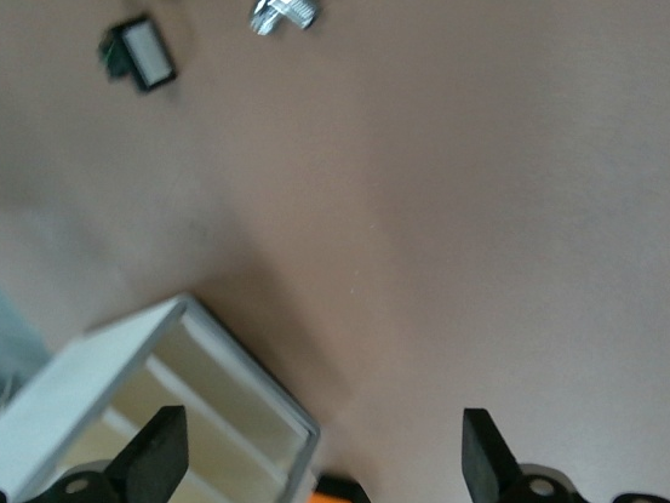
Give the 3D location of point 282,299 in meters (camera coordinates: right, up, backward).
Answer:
(-0.056, -0.053, -0.514)

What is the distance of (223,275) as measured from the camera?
0.528 metres

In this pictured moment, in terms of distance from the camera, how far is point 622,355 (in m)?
0.377

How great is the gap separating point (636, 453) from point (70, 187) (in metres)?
0.658

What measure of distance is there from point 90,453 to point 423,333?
34.1cm

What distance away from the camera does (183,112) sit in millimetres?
406

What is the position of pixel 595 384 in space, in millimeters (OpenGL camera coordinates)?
(234, -120, -408)

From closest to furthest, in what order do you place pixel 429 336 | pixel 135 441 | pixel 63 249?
1. pixel 135 441
2. pixel 429 336
3. pixel 63 249

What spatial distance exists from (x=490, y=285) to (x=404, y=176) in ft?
0.390

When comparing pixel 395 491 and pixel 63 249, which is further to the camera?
pixel 395 491

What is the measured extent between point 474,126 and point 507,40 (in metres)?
0.057

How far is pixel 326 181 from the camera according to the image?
0.389 metres

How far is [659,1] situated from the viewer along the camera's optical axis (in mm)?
232

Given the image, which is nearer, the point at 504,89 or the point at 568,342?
the point at 504,89

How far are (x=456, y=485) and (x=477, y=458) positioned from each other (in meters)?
0.558

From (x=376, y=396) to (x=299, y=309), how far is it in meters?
0.149

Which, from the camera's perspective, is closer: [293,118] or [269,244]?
[293,118]

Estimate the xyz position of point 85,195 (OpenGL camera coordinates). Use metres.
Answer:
(-0.282, 0.063, -0.539)

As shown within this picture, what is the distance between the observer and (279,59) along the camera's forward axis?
34.0 cm

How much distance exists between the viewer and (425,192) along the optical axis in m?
0.358

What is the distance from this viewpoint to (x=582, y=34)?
25.4 centimetres

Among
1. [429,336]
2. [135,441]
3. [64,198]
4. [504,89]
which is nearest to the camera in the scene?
[135,441]

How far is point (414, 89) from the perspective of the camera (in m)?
0.312
